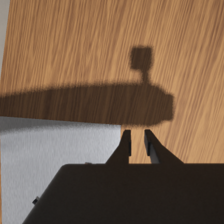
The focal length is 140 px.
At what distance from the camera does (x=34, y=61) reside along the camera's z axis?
31.1 cm

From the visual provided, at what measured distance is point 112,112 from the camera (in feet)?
0.858

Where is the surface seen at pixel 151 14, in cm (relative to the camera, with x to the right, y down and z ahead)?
(6.9, -16.9, 23.2)

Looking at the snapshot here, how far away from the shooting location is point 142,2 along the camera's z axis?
236mm

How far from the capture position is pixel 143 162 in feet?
0.811

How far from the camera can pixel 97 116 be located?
27.2 centimetres

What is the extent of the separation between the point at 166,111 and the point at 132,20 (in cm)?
17.1

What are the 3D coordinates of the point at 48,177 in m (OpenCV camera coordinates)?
(-0.135, 0.142, 0.314)

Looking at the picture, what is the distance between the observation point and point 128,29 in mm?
245

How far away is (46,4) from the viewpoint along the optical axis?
29.6cm

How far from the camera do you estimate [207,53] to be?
206 mm

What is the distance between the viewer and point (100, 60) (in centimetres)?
26.5

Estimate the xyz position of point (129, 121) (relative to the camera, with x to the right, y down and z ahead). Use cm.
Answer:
(3.3, 1.8, 25.2)
